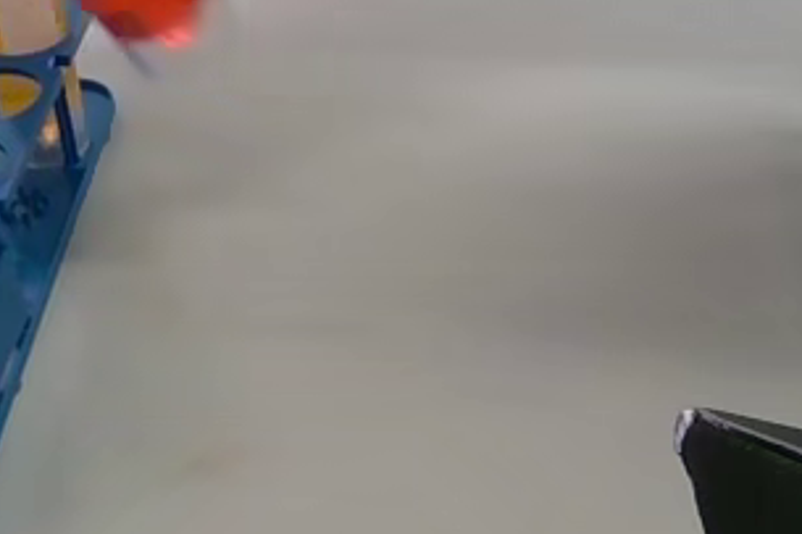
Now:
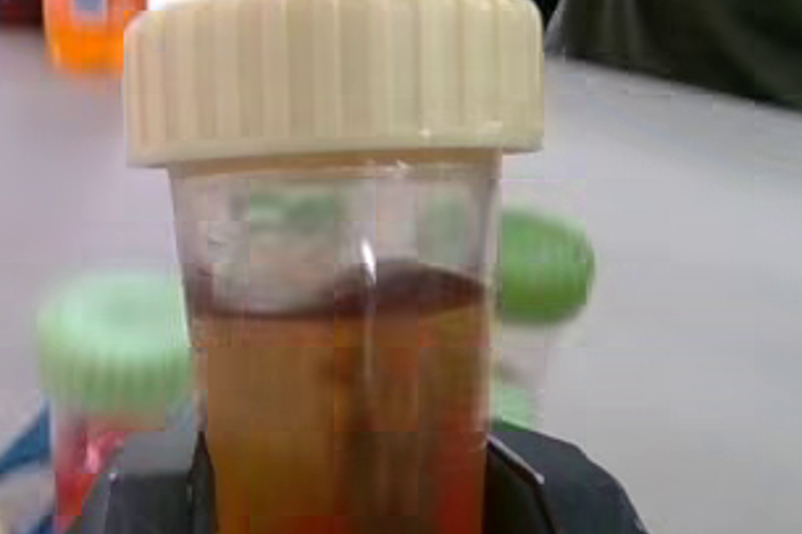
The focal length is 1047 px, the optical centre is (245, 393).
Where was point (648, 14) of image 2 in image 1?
out of view
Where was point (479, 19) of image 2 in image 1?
out of view
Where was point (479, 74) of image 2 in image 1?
out of view
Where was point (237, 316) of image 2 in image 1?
moved
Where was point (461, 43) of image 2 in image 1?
out of view
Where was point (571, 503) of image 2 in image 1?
on the gripper
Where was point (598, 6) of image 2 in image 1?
out of view
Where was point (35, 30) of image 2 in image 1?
out of view
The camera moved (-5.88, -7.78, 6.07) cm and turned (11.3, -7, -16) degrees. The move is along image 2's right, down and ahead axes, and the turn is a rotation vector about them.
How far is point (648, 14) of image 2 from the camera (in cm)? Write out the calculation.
In image 1: out of view, so can't triangulate
Depth by eye ≈ 83.9 cm
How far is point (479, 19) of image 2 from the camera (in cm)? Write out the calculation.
In image 1: out of view, so can't triangulate
Depth by eye ≈ 7.3 cm
